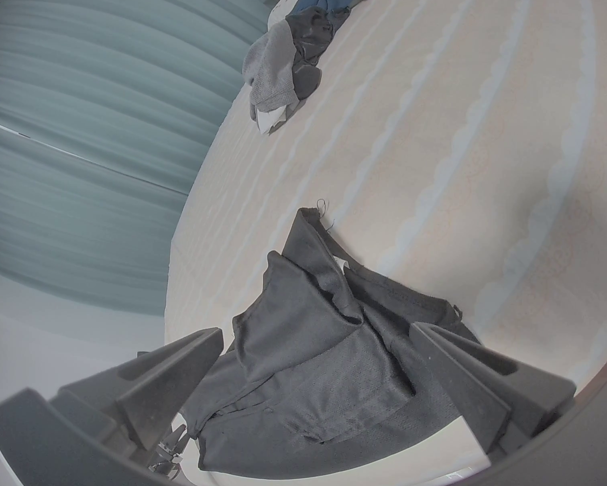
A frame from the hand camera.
Estimate the true distance between the point at <183, 114> and the point at <284, 89>. Roughly is fine.

133 centimeters

Could you figure out which of the point at <328, 174> and the point at <402, 123> is farther away?

the point at <328, 174>

What's the z-distance of the point at <308, 44> from the camera? Roughly is fine.

31 centimeters

